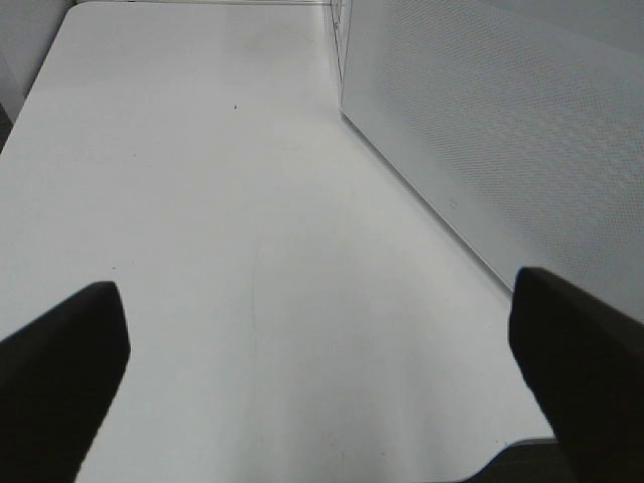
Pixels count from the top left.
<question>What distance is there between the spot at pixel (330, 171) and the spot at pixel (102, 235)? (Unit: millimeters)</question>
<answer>217</answer>
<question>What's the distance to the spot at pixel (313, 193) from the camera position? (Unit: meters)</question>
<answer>0.47</answer>
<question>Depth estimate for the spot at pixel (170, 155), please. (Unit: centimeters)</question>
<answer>50</answer>
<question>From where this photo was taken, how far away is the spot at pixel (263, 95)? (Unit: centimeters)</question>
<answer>57</answer>
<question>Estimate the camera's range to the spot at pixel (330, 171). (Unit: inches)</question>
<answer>19</answer>
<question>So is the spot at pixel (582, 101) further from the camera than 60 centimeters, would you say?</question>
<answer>no</answer>
